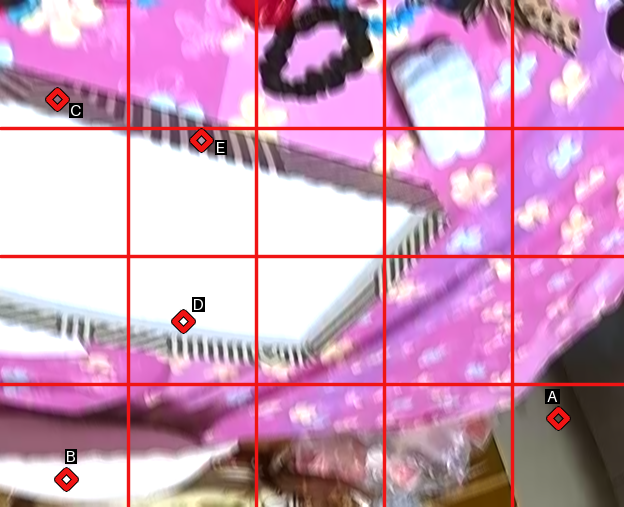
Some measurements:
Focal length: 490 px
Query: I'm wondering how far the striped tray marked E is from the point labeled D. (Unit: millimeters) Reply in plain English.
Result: Between the point labeled D and the striped tray marked E, the distance is 232 mm.
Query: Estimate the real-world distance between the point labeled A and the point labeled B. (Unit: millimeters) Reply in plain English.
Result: As the crow flies, the point labeled A to the point labeled B is 1705 mm.
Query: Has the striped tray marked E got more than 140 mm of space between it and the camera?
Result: yes
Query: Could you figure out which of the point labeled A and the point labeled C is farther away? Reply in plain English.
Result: Depth comparison of the point labeled A and the point labeled C: the farther is the point labeled A.
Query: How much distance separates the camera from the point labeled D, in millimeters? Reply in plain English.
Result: Measured from the camera, the point labeled D is 453 mm away.
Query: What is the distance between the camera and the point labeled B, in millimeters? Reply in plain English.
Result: The camera sees the point labeled B at a depth of 509 mm.
